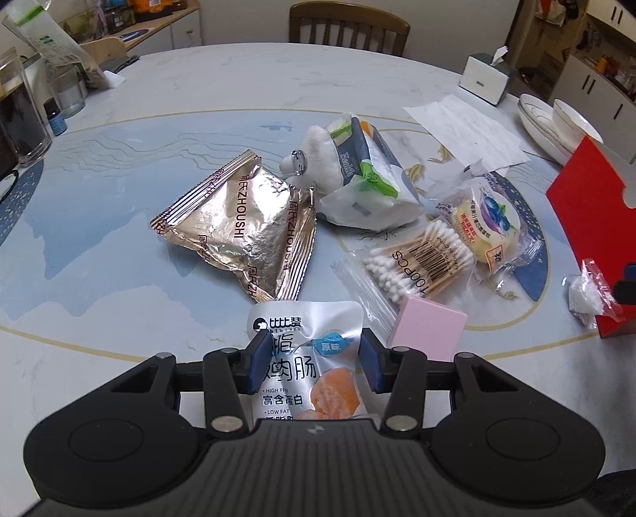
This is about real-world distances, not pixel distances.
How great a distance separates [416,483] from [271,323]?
12.1 cm

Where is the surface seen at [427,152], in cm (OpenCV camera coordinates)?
(12.8, -12.8, 30.4)

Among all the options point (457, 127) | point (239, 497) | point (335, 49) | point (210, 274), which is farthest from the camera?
point (335, 49)

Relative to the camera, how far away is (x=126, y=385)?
7.3 centimetres

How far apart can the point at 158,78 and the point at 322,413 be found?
528mm

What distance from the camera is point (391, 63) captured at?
46.5cm

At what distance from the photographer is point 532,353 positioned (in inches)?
7.25

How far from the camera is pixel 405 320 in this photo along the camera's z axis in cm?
16.6

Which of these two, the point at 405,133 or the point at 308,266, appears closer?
the point at 308,266

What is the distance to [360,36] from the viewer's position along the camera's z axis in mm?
913

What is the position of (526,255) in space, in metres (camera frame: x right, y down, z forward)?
(0.179, -0.008, 0.206)

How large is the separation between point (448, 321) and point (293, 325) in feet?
0.308

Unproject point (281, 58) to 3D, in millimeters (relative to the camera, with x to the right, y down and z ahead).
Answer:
(-58, -360, 426)

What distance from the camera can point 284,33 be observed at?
3.008 ft

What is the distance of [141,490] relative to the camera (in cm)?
3.5

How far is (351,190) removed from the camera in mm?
196

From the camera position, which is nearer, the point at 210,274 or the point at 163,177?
the point at 210,274

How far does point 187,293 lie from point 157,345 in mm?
42

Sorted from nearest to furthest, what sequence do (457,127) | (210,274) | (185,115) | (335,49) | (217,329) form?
(217,329)
(210,274)
(185,115)
(457,127)
(335,49)

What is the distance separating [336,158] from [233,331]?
138mm

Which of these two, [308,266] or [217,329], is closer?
[217,329]

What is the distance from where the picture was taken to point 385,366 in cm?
10.5

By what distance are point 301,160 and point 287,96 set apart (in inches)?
7.60
